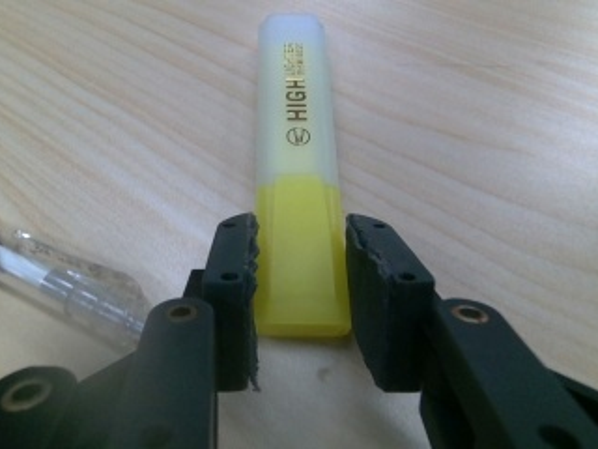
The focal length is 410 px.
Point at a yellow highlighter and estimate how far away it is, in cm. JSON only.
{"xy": [301, 309], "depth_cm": 8.6}
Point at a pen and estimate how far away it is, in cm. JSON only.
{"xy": [36, 270], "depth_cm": 10.9}
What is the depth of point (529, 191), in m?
0.127
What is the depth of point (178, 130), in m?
0.145
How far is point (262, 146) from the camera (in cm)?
11.2
